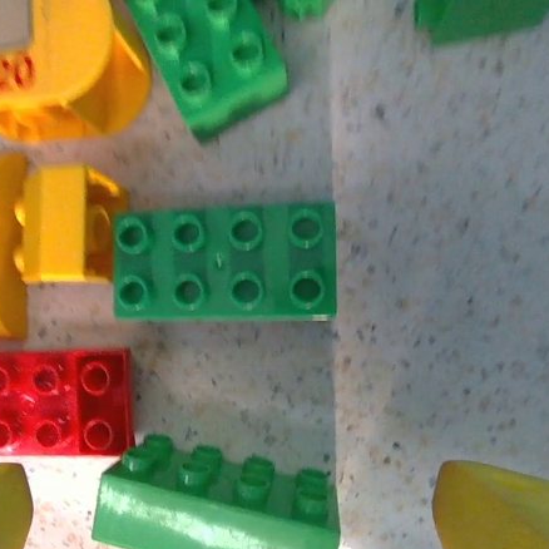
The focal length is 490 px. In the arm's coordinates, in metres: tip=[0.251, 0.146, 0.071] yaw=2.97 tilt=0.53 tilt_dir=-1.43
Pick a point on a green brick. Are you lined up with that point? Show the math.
Green brick: at (256, 525)
Spot straight below the gripper: (265, 424)
Offset right in the picture ≈ 0.001 m
Offset up in the picture ≈ -0.019 m
Picture right, in the arm's axes = (cos(yaw), sin(yaw)) = (cos(2.97), sin(2.97)) = (-0.985, 0.171)
Picture up, in the arm's axes = (-sin(yaw), cos(yaw)) = (-0.171, -0.985)
Move = offset right × picture right + offset up × picture up = 0.001 × (-0.985, 0.171) + (-0.019) × (-0.171, -0.985) = (0.002, 0.019) m
Goal = tip + move = (0.251, 0.146) + (0.002, 0.019) = (0.253, 0.165) m
Distance to move = √(0.002² + 0.019²) = 0.019 m
Lined up (within 0.02 m)? 0.019 < 0.02, so yes
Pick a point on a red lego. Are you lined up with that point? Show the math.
Red lego: at (34, 401)
Spot straight below the gripper: (265, 424)
Offset right in the picture ≈ -0.066 m
Offset up in the picture ≈ 0.009 m
Picture right, in the arm's axes = (cos(yaw), sin(yaw)) = (cos(2.97), sin(2.97)) = (-0.985, 0.171)
Picture up, in the arm's axes = (-sin(yaw), cos(yaw)) = (-0.171, -0.985)
Move = offset right × picture right + offset up × picture up = -0.066 × (-0.985, 0.171) + 0.009 × (-0.171, -0.985) = (0.063, -0.020) m
Goal = tip + move = (0.251, 0.146) + (0.063, -0.020) = (0.314, 0.126) m
Distance to move = √(0.063² + (-0.020)²) = 0.066 m
Lined up (within 0.02 m)? 0.066 ≥ 0.02, so no
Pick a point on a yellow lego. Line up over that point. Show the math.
Yellow lego: at (44, 69)
Spot straight below the gripper: (265, 424)
Offset right in the picture ≈ -0.055 m
Offset up in the picture ≈ 0.102 m
Picture right, in the arm's axes = (cos(yaw), sin(yaw)) = (cos(2.97), sin(2.97)) = (-0.985, 0.171)
Picture up, in the arm's axes = (-sin(yaw), cos(yaw)) = (-0.171, -0.985)
Move = offset right × picture right + offset up × picture up = -0.055 × (-0.985, 0.171) + 0.102 × (-0.171, -0.985) = (0.037, -0.110) m
Goal = tip + move = (0.251, 0.146) + (0.037, -0.110) = (0.288, 0.036) m
Distance to move = √(0.037² + (-0.110)²) = 0.116 m
Lined up before the move (within 0.02 m)? 0.116 ≥ 0.02, so no
